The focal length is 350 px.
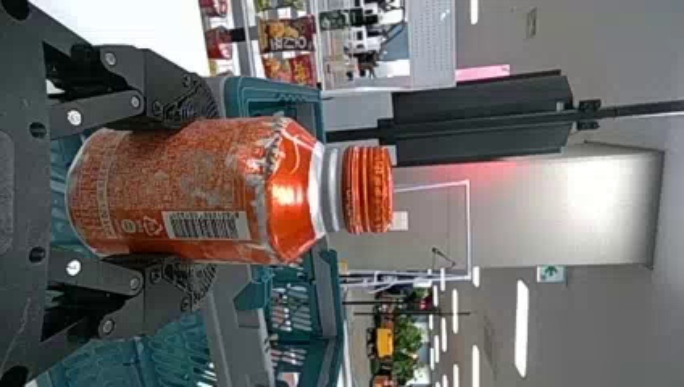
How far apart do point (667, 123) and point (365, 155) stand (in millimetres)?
2641

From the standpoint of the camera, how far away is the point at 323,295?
23.58 inches

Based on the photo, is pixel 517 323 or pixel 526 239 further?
pixel 517 323

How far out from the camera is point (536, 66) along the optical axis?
345.9 centimetres

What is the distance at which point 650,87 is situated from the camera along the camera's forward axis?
7.062 ft

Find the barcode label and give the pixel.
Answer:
(207, 224)

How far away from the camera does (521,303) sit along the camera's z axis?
12.816 ft

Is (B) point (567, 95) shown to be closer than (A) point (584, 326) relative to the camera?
Yes

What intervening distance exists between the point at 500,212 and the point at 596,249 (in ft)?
2.073

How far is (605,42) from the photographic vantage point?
2.563 metres

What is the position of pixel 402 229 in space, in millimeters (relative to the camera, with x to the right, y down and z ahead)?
(399, 249, 2315)

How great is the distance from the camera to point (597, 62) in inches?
104.45

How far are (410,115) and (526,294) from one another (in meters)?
3.342

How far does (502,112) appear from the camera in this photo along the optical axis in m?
1.385

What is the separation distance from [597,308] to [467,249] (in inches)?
56.99

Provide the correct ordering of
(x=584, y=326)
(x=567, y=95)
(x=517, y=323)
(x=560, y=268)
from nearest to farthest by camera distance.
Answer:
1. (x=567, y=95)
2. (x=584, y=326)
3. (x=560, y=268)
4. (x=517, y=323)

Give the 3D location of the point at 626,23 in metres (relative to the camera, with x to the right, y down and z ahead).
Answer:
(1.953, -1.160, 2.376)

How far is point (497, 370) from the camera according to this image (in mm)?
4565
